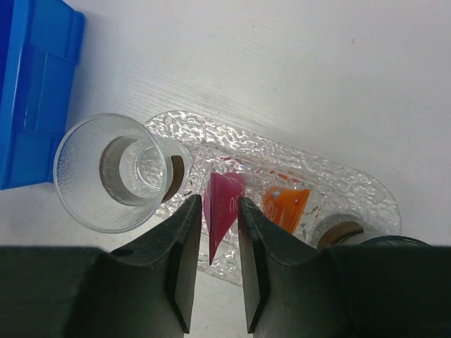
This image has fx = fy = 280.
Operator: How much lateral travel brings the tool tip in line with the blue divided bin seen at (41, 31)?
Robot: Left: 15.8cm
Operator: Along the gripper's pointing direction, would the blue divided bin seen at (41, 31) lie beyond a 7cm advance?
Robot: Yes
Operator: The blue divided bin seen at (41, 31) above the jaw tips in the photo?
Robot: Yes
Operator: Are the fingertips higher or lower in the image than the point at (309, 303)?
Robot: Higher
